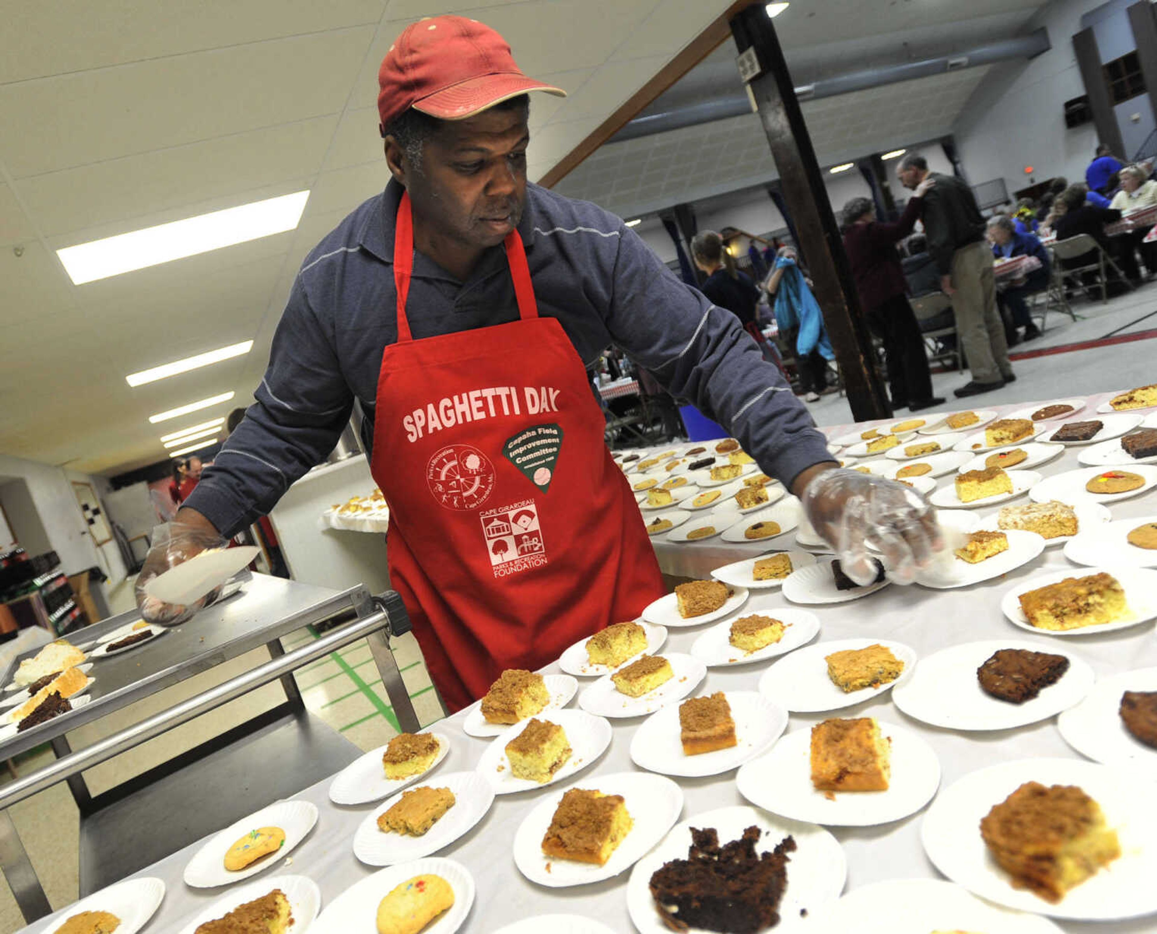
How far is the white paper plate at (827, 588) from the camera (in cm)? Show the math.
Edges: (787, 600), (888, 580)
Real size: about 19.8 cm
Size in the image = sqrt((888 - 787)^2 + (600 - 580)^2) = 103 px
Focal length: about 750 px
Distance = focal length * real size / size in the image = 750 * 19.8 / 103 = 144.2 cm
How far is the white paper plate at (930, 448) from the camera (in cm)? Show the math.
Edges: (885, 453), (964, 438)
Real size: about 24.9 cm
Size in the image = sqrt((964 - 885)^2 + (453 - 438)^2) = 80 px
Distance = focal length * real size / size in the image = 750 * 24.9 / 80 = 233.4 cm
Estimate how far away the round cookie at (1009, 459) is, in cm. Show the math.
Edges: (984, 463), (1028, 454)
Real size: about 11.2 cm
Size in the image = sqrt((1028 - 984)^2 + (463 - 454)^2) = 45 px
Distance = focal length * real size / size in the image = 750 * 11.2 / 45 = 186.7 cm
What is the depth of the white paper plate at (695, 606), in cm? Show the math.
Edges: (641, 614), (749, 593)
Real size: about 22.8 cm
Size in the image = sqrt((749 - 641)^2 + (614 - 593)^2) = 110 px
Distance = focal length * real size / size in the image = 750 * 22.8 / 110 = 155.5 cm
